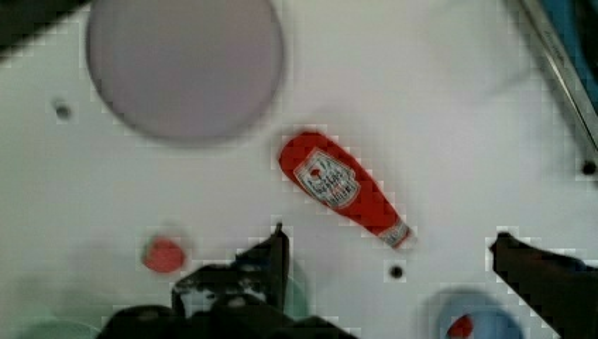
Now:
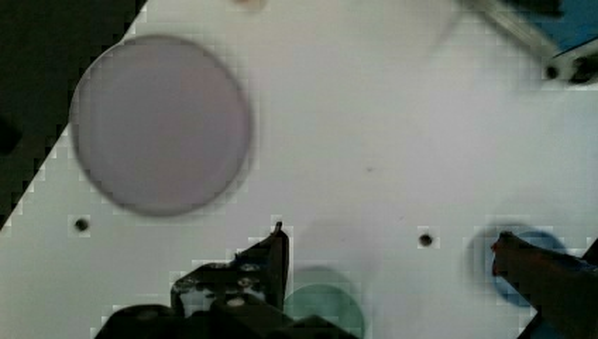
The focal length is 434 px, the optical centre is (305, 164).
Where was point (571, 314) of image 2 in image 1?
on the gripper
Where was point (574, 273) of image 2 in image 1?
on the gripper
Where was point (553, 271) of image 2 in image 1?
on the gripper
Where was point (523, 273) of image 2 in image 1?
on the gripper
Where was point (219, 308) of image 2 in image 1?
on the gripper
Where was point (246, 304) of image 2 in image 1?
on the gripper
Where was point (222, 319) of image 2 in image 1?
on the gripper
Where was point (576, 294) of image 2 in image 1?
on the gripper
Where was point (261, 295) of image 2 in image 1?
on the gripper
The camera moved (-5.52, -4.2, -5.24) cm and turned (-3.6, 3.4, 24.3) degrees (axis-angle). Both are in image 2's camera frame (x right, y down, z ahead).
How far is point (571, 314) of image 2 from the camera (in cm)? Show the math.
In image 1: it moves with the camera, so can't triangulate
Depth: about 12.3 cm
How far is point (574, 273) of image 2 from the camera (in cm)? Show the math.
In image 1: it moves with the camera, so can't triangulate
Depth: about 12.3 cm
